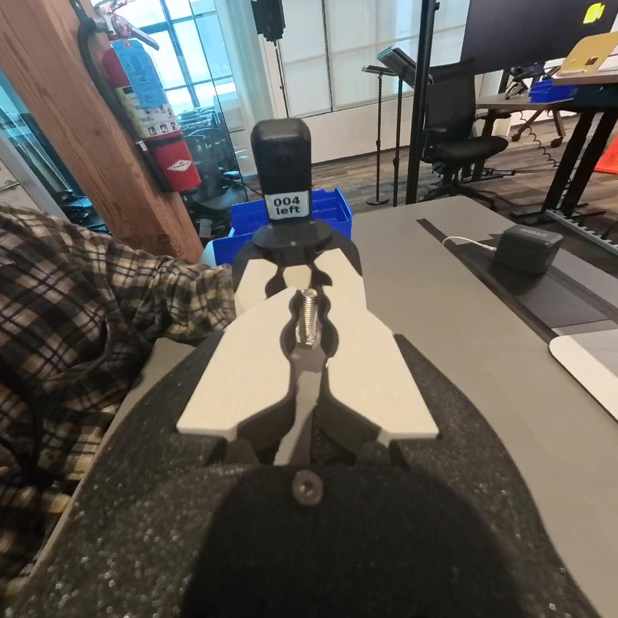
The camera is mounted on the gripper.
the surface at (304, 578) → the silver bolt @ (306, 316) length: 0.1 m
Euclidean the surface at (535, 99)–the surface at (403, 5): 3.4 m
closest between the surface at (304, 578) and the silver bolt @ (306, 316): The surface at (304, 578)
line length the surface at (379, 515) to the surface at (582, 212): 3.0 m
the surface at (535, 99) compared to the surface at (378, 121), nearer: The surface at (535, 99)
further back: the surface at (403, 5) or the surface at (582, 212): The surface at (403, 5)
